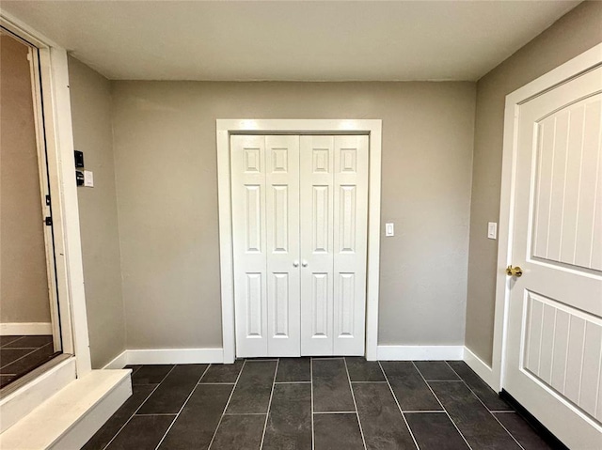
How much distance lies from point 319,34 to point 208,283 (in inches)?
77.3

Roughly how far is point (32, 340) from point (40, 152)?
1.39m

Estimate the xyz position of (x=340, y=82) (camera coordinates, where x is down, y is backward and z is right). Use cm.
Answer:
(-114, -209, 31)

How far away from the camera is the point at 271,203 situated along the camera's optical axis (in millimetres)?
2207

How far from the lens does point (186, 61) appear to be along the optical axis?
1.80m

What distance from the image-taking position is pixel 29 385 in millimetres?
1469

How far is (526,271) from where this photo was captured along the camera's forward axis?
166 centimetres

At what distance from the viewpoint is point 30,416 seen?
143 centimetres

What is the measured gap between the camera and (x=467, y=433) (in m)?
1.53

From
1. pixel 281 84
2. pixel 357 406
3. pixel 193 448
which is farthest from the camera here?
pixel 281 84

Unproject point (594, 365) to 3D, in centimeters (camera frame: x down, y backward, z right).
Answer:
(69, -128, 143)

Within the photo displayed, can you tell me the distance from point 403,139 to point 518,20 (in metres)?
0.90

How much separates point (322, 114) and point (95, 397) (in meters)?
2.46

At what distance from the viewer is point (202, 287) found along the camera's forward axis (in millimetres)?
2221

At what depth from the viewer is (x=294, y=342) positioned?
7.61 feet

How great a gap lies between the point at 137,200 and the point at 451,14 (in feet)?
8.00

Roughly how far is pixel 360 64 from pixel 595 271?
5.87ft

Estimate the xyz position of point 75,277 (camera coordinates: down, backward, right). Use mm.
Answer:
(357, -1771, -1529)

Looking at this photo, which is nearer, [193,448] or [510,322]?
[193,448]

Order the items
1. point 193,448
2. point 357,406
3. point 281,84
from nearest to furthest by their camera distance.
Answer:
point 193,448 → point 357,406 → point 281,84

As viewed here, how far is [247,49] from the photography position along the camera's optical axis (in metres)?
1.66

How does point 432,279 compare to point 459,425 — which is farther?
point 432,279
